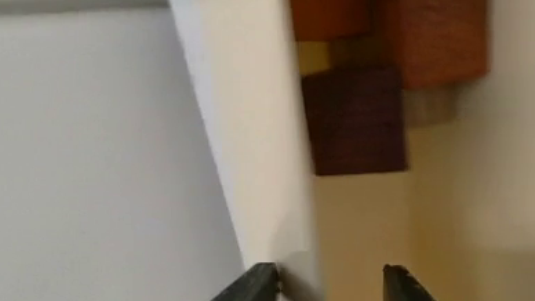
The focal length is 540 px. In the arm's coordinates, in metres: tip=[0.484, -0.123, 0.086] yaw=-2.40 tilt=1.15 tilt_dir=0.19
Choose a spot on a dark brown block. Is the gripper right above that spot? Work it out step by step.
Dark brown block: at (350, 104)
Where the gripper would land: (326, 273)
Error right in the picture ≈ -0.008 m (measured in the arm's xy plane; from this camera angle, the point appears right of the landing spot)
Error up in the picture ≈ 0.044 m
Picture right, in the arm's axes = (cos(yaw), sin(yaw)) = (cos(-2.40), sin(-2.40)) = (-0.737, -0.675)
Picture up, in the arm's axes = (-sin(yaw), cos(yaw)) = (0.675, -0.737)
Move = error right × picture right + error up × picture up = -0.008 × (-0.737, -0.675) + 0.044 × (0.675, -0.737) = (0.036, -0.027) m
Target = tip + move = (0.484, -0.123) + (0.036, -0.027) = (0.520, -0.150) m
Distance to move = √(0.036² + (-0.027)²) = 0.045 m
Lined up (within 0.02 m)? 0.045 ≥ 0.02, so no
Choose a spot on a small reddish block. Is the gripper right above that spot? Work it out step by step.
Small reddish block: at (430, 10)
Where the gripper would land: (326, 273)
Error right in the picture ≈ -0.006 m (measured in the arm's xy plane; from this camera angle, the point appears right of the landing spot)
Error up in the picture ≈ 0.068 m
Picture right, in the arm's axes = (cos(yaw), sin(yaw)) = (cos(-2.40), sin(-2.40)) = (-0.737, -0.675)
Picture up, in the arm's axes = (-sin(yaw), cos(yaw)) = (0.675, -0.737)
Move = error right × picture right + error up × picture up = -0.006 × (-0.737, -0.675) + 0.068 × (0.675, -0.737) = (0.050, -0.046) m
Target = tip + move = (0.484, -0.123) + (0.050, -0.046) = (0.534, -0.169) m
Distance to move = √(0.050² + (-0.046)²) = 0.068 m
Lined up (within 0.02 m)? 0.068 ≥ 0.02, so no
